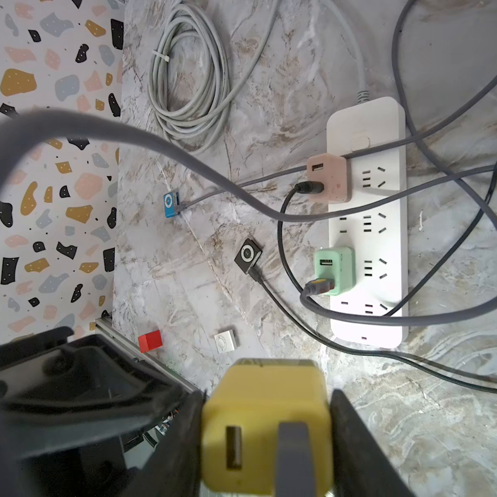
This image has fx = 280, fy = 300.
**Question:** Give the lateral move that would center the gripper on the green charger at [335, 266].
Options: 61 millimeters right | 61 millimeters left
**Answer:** 61 millimeters right

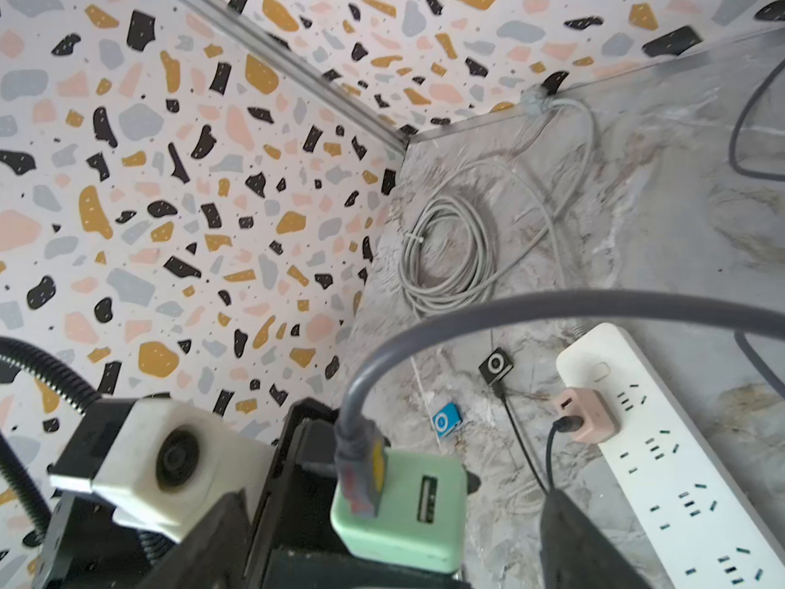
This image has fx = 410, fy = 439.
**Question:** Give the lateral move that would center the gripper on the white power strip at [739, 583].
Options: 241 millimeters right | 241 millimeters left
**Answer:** 241 millimeters right

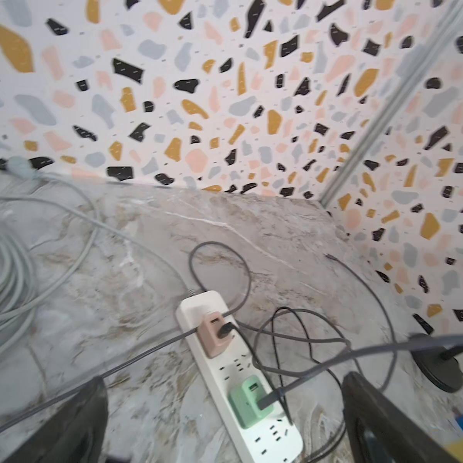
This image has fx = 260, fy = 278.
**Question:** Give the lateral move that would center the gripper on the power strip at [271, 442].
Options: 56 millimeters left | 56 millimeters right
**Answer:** 56 millimeters right

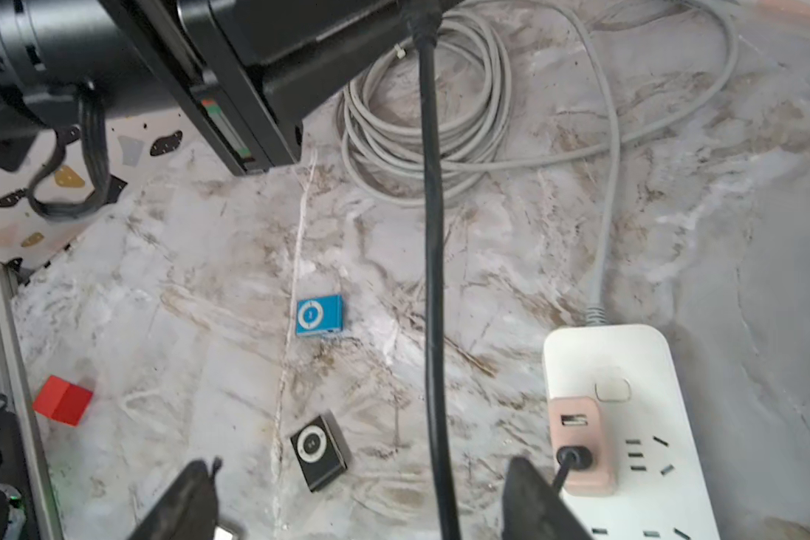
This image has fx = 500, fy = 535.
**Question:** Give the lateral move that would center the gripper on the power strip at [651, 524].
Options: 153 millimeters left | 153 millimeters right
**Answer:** 153 millimeters right

